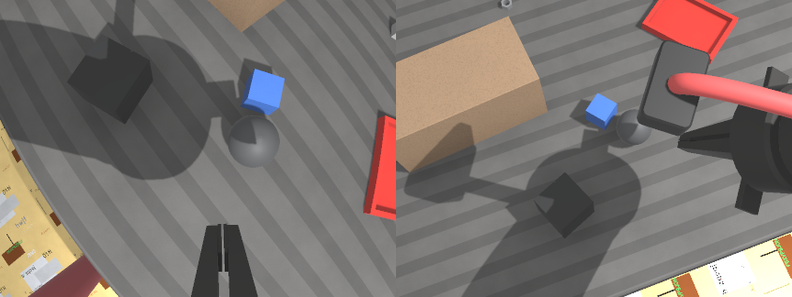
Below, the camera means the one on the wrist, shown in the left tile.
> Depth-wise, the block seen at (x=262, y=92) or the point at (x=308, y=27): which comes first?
The block seen at (x=262, y=92).
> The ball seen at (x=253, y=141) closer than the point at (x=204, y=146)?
Yes.
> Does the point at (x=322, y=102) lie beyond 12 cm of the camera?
Yes.
